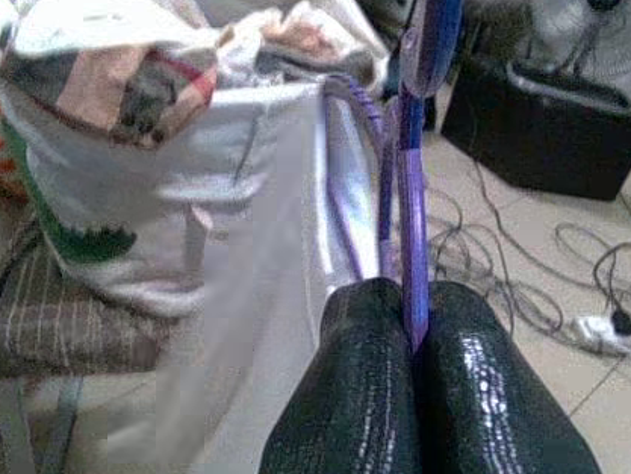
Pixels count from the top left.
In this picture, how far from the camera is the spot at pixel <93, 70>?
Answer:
483 millimeters
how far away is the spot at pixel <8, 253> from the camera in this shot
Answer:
737 millimeters
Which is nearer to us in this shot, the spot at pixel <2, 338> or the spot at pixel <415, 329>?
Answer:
The spot at pixel <415, 329>
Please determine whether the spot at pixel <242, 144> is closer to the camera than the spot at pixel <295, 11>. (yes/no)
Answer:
Yes
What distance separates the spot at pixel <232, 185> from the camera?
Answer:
603 millimeters
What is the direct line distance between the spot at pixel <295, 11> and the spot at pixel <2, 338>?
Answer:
500 millimeters
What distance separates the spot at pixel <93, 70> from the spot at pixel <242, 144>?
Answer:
146 millimeters
